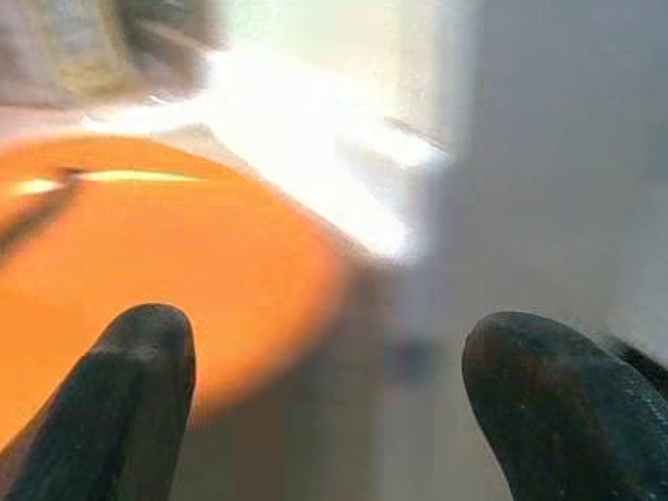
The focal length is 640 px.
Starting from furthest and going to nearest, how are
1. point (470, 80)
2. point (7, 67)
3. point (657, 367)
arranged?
point (7, 67) > point (657, 367) > point (470, 80)

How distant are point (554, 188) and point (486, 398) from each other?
0.514 feet

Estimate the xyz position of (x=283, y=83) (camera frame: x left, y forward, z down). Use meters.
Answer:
(0.028, 0.348, -0.090)

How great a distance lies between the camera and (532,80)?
210 mm

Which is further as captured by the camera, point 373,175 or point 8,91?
point 8,91

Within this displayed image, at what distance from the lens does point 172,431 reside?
8.5 centimetres

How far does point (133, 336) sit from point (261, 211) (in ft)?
0.49

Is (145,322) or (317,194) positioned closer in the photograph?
(145,322)

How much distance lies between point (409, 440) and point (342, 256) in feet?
0.32

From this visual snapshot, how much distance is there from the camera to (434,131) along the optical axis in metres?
0.22

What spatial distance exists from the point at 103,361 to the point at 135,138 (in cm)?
25.2

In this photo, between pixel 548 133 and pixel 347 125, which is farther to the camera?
pixel 347 125

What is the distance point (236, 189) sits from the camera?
9.92 inches

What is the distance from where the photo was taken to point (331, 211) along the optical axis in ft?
0.84

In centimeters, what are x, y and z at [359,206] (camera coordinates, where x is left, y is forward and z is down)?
(-1.0, 25.2, -1.7)

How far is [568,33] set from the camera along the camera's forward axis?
20.7 centimetres

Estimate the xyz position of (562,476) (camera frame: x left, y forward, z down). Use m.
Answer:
(-0.027, 0.074, 0.026)

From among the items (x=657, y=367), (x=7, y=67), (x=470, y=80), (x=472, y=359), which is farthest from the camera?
(x=7, y=67)

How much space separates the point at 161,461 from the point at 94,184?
0.751 feet

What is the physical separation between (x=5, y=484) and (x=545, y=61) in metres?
0.20

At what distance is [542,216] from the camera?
0.24 m

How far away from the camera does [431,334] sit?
24.8 cm

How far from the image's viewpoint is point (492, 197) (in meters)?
0.23
